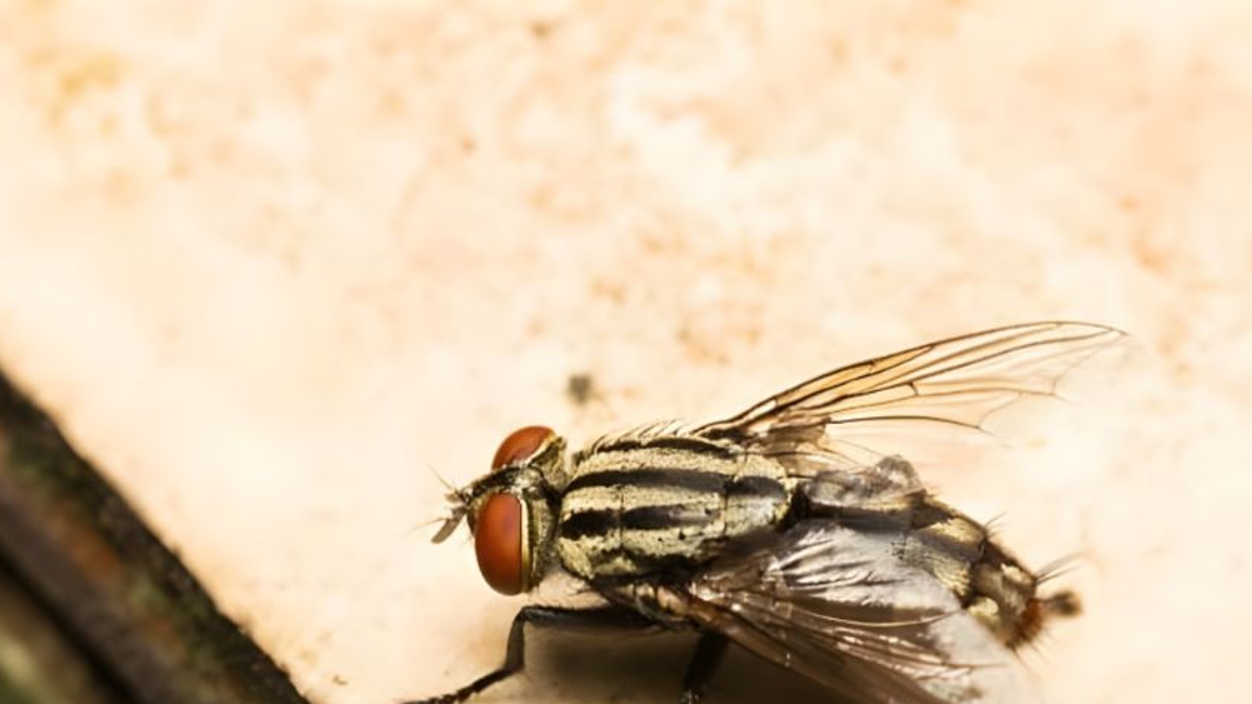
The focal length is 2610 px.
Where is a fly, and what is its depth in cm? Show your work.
Pixel: (788, 547)
Edge pixels: (436, 535), (1071, 593)
Size in the image = √((1071 − 436)² + (593 − 535)²) = 638 px
Actual size ≈ 1.1 cm
Distance from the camera = focal length × actual size / size in the image = 2610 × 1.1 / 638 = 4.5 cm
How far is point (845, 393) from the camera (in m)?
0.05
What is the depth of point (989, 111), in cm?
5.1
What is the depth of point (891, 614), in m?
0.04
